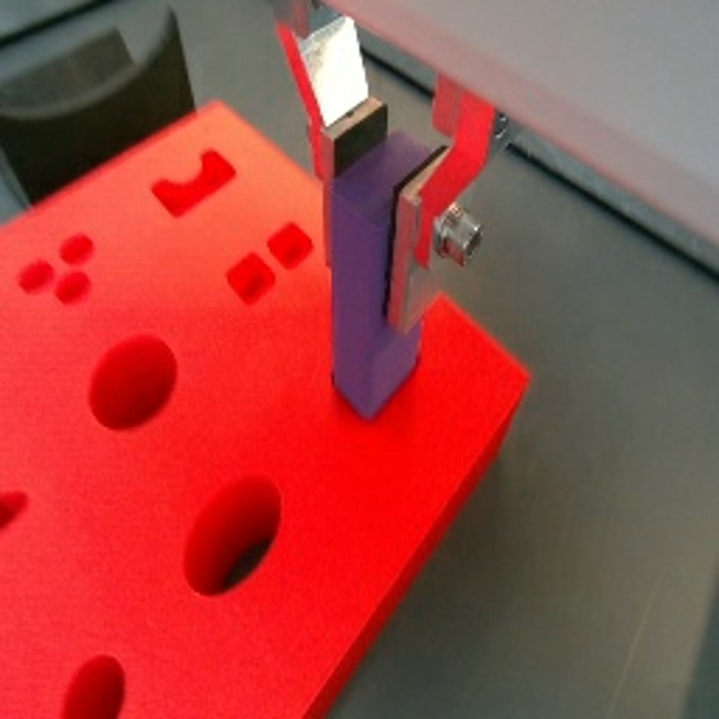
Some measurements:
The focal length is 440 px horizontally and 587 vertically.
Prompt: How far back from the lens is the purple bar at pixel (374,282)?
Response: 0.136 m

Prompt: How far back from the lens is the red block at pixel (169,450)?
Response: 0.167 m

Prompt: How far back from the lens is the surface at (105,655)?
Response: 0.135 m

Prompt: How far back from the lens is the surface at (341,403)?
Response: 0.178 m

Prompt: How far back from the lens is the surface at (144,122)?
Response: 0.293 m

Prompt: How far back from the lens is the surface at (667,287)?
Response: 0.278 m

